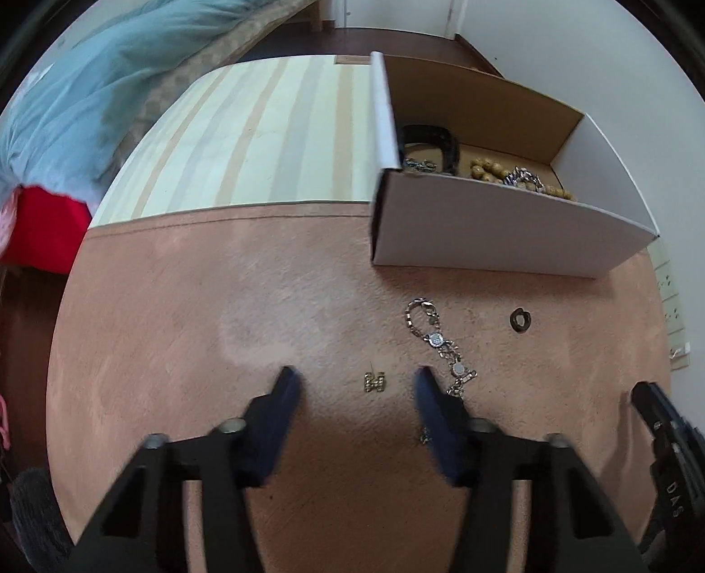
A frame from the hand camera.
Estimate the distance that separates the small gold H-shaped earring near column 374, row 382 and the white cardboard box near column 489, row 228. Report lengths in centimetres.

approx 8.8 centimeters

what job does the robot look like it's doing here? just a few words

putting jewelry in a box

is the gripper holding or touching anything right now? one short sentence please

no, the gripper is open and doesn't seem to be holding anything.

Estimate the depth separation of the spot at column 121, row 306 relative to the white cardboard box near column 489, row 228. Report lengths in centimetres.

It's 2.7 centimeters deeper.

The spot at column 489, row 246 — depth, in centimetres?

That's 12.3 centimeters.

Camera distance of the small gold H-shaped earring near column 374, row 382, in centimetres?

12.5 centimeters or so.

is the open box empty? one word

no

